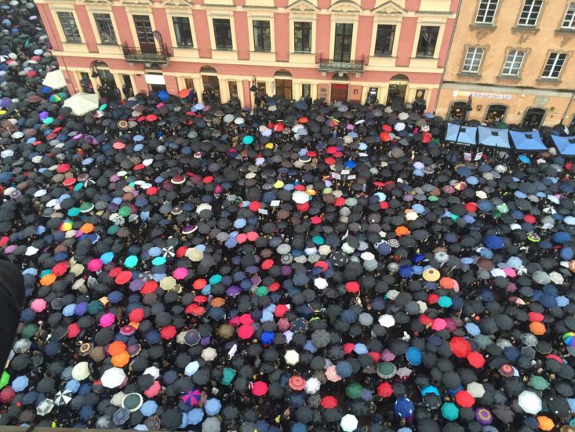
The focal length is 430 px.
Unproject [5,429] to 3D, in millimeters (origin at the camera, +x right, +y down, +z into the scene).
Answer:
(-3163, 2396, 4809)

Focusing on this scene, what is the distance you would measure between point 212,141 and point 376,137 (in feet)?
39.7

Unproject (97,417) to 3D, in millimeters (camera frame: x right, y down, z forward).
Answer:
(-7939, 8431, 17906)

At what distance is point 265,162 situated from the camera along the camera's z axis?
30484mm

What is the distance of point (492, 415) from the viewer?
17.8 metres

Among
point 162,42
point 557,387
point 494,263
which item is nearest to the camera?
point 557,387

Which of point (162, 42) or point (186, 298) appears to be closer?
point (186, 298)

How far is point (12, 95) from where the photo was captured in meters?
38.8

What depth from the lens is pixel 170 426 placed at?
1720cm

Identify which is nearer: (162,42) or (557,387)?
(557,387)

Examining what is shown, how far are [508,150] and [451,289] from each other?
47.9ft

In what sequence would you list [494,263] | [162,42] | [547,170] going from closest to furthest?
[494,263] < [547,170] < [162,42]

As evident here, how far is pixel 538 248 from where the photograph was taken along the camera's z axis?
2473cm

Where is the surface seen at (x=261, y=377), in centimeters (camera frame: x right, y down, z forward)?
(-118, 737, 1953)

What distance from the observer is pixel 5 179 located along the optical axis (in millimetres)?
29188

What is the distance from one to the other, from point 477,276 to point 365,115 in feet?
52.1

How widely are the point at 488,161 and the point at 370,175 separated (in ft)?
30.3

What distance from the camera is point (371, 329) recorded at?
829 inches

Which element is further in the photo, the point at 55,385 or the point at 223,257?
the point at 223,257

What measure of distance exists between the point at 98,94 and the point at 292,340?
2969 cm

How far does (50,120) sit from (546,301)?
36.6m

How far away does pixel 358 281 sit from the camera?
2312 centimetres

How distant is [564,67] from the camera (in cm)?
3125
